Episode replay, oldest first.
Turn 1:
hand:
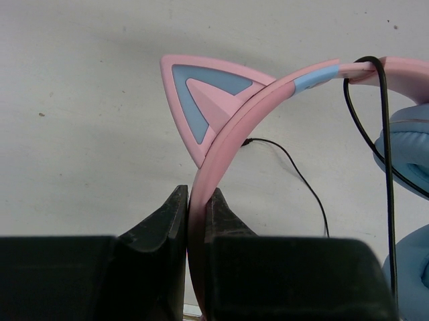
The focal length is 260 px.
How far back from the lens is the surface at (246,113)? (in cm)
11.8 cm
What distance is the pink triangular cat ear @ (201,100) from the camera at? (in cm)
12.0 cm
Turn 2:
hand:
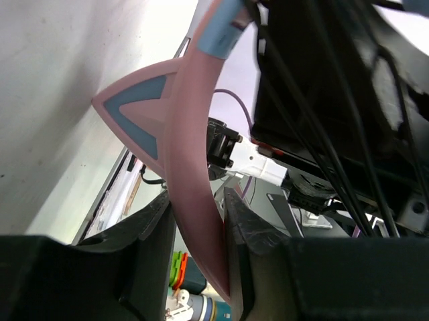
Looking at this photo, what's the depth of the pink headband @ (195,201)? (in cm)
11.6 cm
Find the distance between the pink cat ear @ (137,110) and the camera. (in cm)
12.6 cm
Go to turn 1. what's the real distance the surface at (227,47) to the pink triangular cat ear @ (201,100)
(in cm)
28.1 cm
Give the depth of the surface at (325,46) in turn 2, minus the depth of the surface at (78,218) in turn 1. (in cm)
-25.3 cm
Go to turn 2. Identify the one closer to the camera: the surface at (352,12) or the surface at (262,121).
The surface at (352,12)
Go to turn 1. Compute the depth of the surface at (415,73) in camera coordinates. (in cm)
12.5 cm
